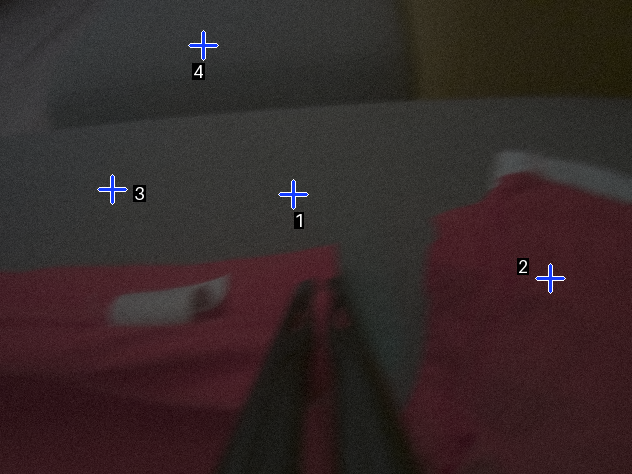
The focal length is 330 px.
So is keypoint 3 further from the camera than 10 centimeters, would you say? yep
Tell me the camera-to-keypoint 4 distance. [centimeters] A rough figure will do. 45 centimeters
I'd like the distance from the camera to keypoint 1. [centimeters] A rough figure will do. 22 centimeters
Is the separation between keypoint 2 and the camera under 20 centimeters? yep
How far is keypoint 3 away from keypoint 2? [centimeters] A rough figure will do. 28 centimeters
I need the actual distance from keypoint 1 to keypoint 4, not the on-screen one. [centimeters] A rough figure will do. 35 centimeters
